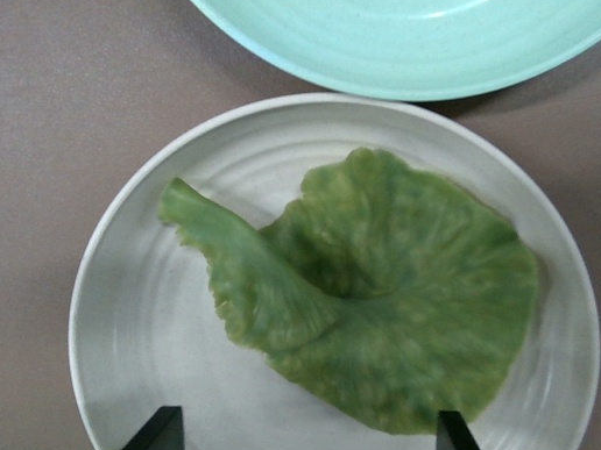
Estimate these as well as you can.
Suppose the image is mirrored across its vertical midline. Is the blue plate located at (x=409, y=40) then left or right of centre?
left
After a quarter turn to the left, which edge would the blue plate located at (x=409, y=40) be closer to, the bottom or top?
top
